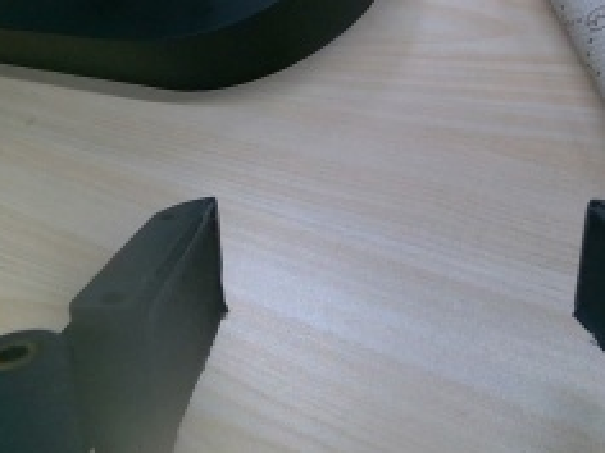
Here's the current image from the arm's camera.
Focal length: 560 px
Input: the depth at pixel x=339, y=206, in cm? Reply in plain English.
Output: 18.8 cm or so.
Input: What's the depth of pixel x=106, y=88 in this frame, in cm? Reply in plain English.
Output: Looks like 26.9 cm.
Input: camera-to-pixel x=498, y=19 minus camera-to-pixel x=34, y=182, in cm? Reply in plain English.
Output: About -4.3 cm.
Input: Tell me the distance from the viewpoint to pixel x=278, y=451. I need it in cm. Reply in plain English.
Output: Roughly 15.3 cm from the viewpoint.
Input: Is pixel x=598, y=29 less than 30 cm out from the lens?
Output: Yes.
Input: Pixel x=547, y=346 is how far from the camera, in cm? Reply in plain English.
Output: Pixel x=547, y=346 sits about 14.2 cm away.
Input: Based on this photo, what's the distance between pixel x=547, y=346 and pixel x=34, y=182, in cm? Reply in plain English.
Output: Approximately 21.5 cm.
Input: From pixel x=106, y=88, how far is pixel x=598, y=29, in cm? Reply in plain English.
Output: ~21.3 cm
